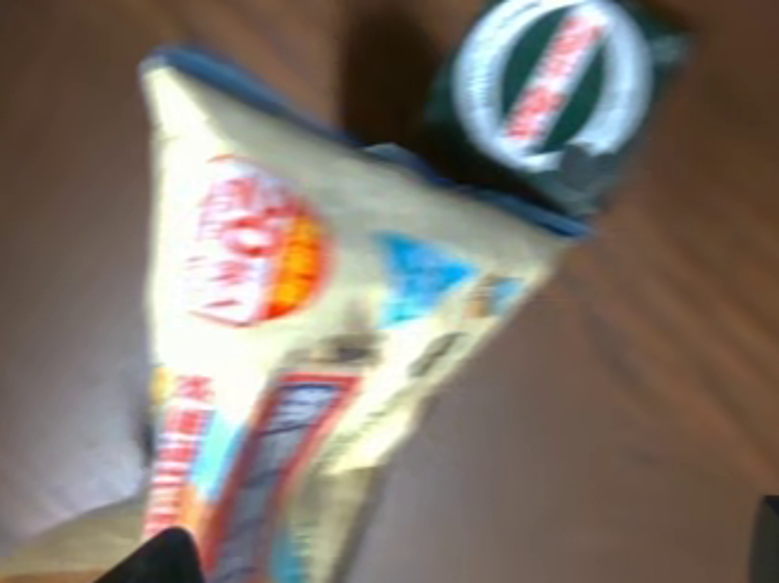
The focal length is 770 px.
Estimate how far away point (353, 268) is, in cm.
19.5
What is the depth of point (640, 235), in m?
0.27
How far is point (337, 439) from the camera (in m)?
0.24
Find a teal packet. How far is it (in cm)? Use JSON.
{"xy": [569, 55], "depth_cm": 23.8}
